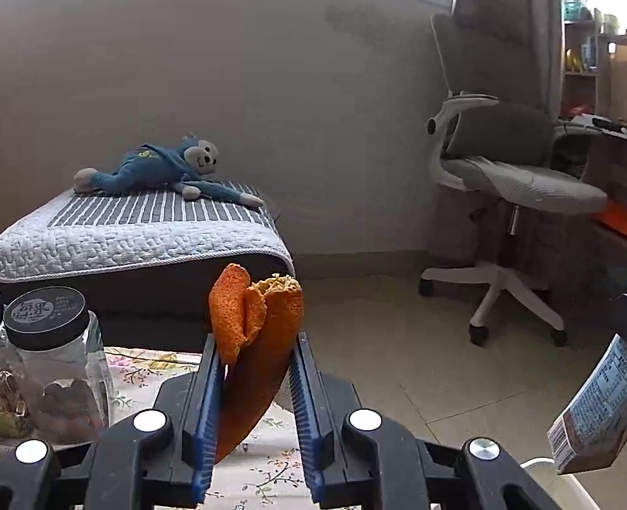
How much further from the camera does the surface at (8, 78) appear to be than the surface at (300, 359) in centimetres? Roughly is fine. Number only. 74
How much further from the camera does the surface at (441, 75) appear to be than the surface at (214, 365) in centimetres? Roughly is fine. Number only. 119
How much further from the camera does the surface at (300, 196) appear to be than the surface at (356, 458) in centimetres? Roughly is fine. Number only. 123
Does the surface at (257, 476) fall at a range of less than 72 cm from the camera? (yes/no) yes
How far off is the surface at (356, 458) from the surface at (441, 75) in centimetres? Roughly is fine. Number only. 148
